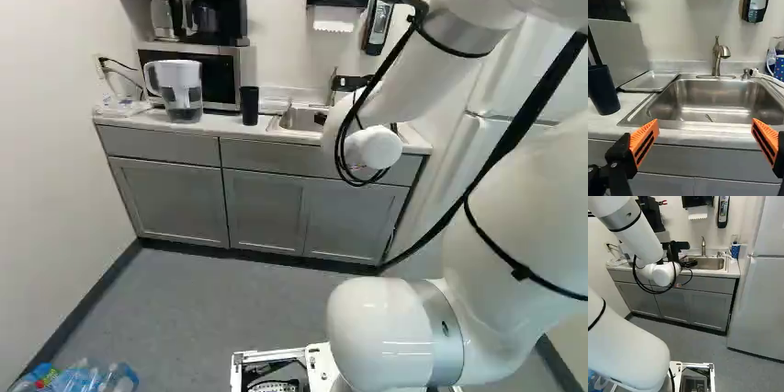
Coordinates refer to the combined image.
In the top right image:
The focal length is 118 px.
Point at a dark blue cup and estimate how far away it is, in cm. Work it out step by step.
Location: (598, 90)
Edge pixels: (590, 65), (608, 114)
Apparent span = √((608 − 590)² + (114 − 65)²) = 52 px
True span ≈ 18.2 cm
Distance = focal length × true span / apparent span = 118 × 18.2 / 52 = 41.3 cm
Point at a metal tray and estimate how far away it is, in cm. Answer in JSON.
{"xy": [649, 80], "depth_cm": 72.6}
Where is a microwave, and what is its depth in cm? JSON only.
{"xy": [616, 47], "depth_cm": 55.0}
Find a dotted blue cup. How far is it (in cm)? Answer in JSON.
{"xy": [783, 67], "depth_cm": 63.6}
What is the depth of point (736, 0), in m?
0.671
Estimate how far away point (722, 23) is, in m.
0.730
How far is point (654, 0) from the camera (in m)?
0.702
